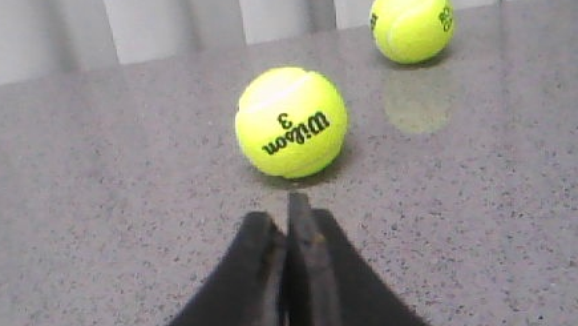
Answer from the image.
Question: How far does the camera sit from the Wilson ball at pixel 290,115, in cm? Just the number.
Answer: 36.7

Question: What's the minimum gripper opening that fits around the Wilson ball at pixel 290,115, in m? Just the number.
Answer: 0.064

